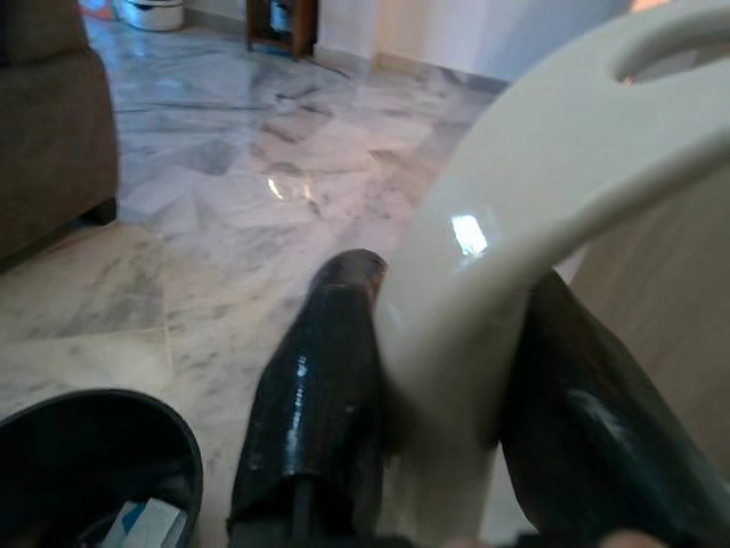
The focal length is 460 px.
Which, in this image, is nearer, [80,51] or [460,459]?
[460,459]

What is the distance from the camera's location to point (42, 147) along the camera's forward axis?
3.113 feet

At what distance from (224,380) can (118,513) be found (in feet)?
0.928

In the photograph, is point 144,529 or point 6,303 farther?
point 6,303

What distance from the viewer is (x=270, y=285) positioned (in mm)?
1148

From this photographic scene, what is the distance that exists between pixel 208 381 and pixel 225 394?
0.157 feet

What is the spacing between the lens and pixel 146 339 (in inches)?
38.59

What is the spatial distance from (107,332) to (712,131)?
1109 millimetres

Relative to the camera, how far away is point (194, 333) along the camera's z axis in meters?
1.005

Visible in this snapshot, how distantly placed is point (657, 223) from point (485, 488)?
0.759 meters

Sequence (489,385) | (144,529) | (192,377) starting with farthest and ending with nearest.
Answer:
(192,377), (144,529), (489,385)

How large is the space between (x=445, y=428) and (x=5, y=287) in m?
1.283

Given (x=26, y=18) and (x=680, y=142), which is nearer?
(x=680, y=142)

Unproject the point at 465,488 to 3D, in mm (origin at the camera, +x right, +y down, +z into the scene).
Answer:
(17, 38, 79)

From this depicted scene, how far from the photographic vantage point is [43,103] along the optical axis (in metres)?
0.918

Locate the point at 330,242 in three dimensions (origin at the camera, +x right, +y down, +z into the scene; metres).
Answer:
(-0.103, -0.070, 1.310)

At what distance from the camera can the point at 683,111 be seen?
0.065 m

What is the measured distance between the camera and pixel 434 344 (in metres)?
0.058

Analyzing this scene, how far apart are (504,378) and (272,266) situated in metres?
1.172

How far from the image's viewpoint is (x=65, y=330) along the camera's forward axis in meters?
0.970

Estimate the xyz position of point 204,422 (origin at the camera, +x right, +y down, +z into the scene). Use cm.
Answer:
(-30.2, 29.1, 85.6)

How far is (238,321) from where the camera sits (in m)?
1.048

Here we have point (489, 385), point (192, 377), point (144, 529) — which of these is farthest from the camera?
point (192, 377)
